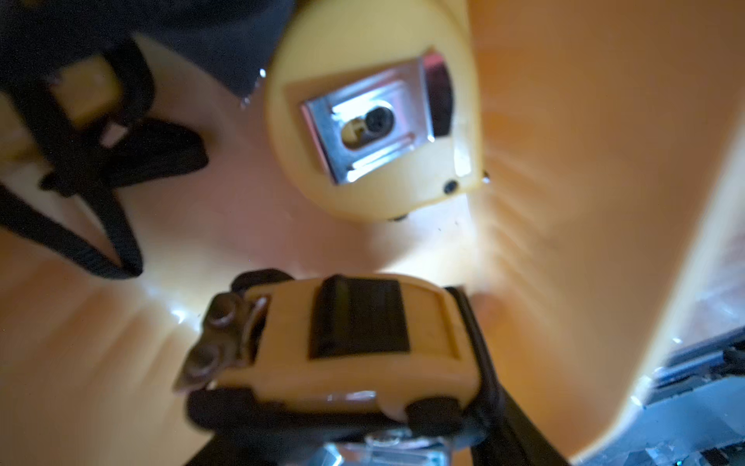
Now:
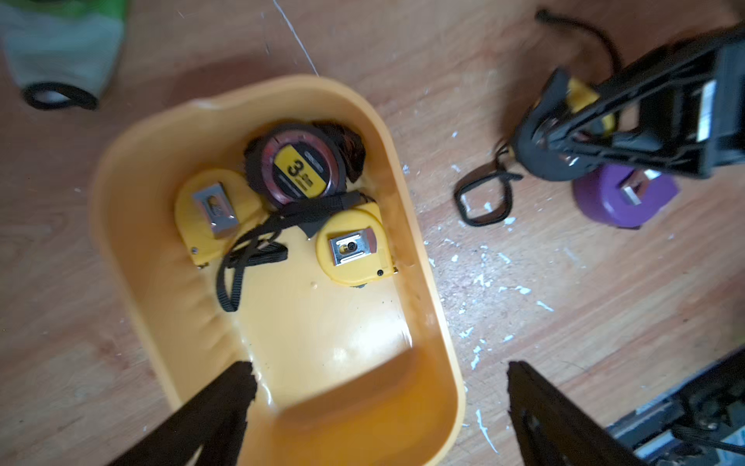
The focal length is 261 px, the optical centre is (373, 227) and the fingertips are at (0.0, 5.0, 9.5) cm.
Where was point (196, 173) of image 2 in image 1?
out of view
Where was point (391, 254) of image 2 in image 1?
[482, 136]
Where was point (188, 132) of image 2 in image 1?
out of view
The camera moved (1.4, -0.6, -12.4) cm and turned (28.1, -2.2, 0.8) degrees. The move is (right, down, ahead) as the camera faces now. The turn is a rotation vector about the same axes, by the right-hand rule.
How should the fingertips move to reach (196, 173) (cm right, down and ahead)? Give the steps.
Match in image 1: out of view, so can't triangulate
Depth by eye ≈ 18.1 cm
Right of the camera ≈ -12.4 cm
Down from the camera ≈ -3.5 cm
From the fingertips = (right, down, depth) - fingertips = (-12.4, -3.5, 18.1) - (0.0, 5.0, 9.5) = (-12.4, -8.5, 8.6) cm
Would the fingertips close on that exact spot? no
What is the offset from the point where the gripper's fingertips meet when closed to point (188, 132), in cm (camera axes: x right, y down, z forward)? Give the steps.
Match in image 1: out of view, so can't triangulate
Depth by eye ≈ 14.6 cm
Right of the camera ≈ -10.4 cm
Down from the camera ≈ -5.0 cm
From the fingertips = (right, down, depth) - fingertips = (-10.4, -5.0, 14.6) - (0.0, 5.0, 9.5) = (-10.4, -10.0, 5.1) cm
Would the fingertips close on that exact spot? no
